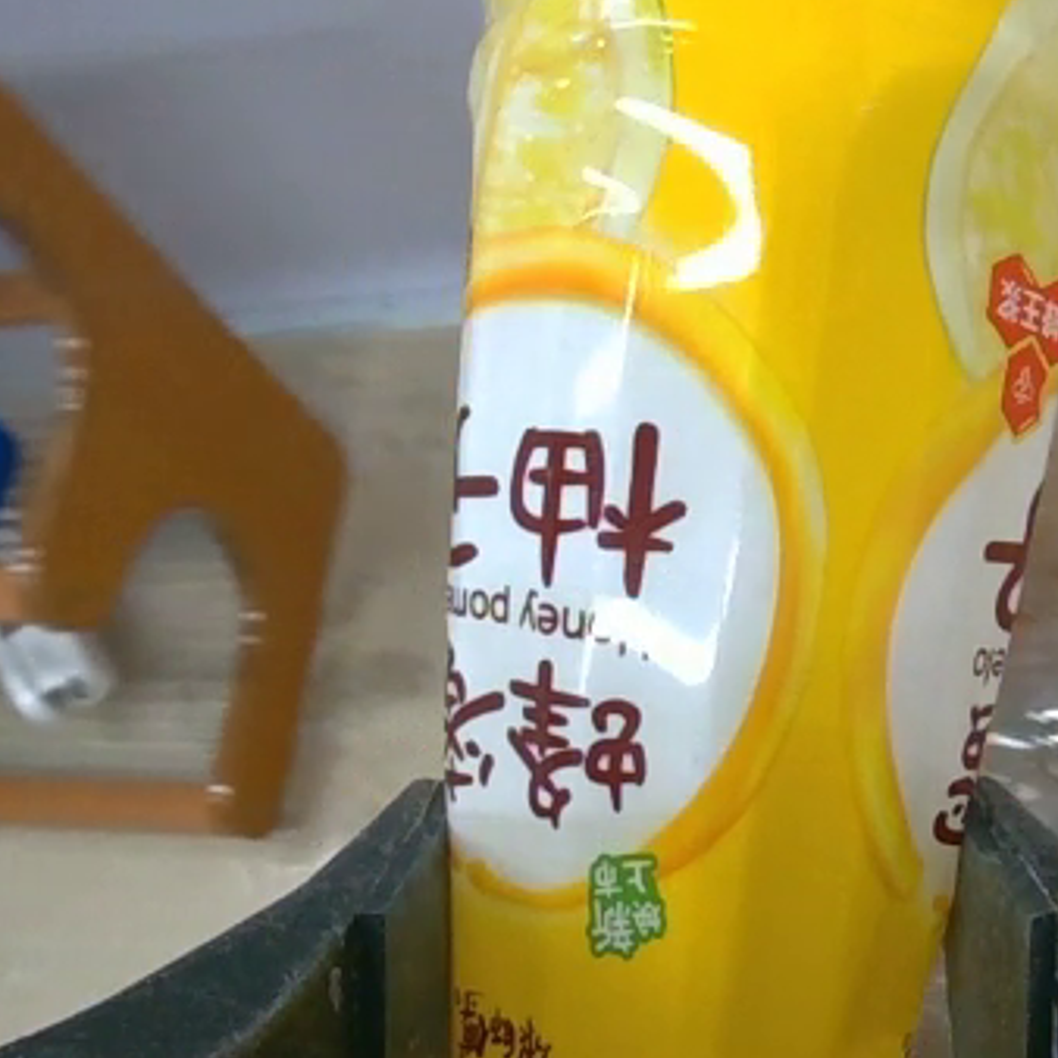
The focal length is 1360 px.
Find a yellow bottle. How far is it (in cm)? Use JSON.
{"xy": [793, 73], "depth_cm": 11.1}
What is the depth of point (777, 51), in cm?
11.0
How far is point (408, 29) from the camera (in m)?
0.525
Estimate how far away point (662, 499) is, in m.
0.117
